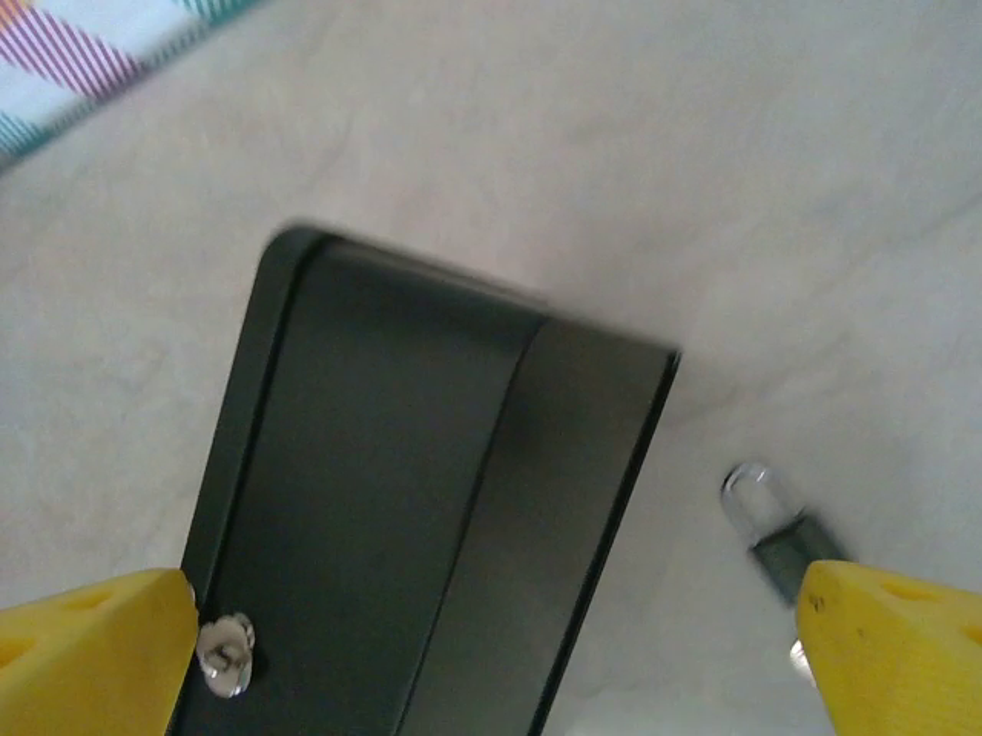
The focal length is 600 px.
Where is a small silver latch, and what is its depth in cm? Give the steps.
Location: (227, 655)
Endpoints: (225, 615), (225, 698)
Span in pixels = 698 - 615 = 83 px
Physical span ≈ 2.3 cm
Distance = focal length × physical span / span in pixels = 600 × 2.3 / 83 = 16.6 cm
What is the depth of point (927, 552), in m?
0.233
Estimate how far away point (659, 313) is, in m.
0.289
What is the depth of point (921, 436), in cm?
23.6
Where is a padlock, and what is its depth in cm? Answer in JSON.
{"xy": [780, 528], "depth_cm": 25.6}
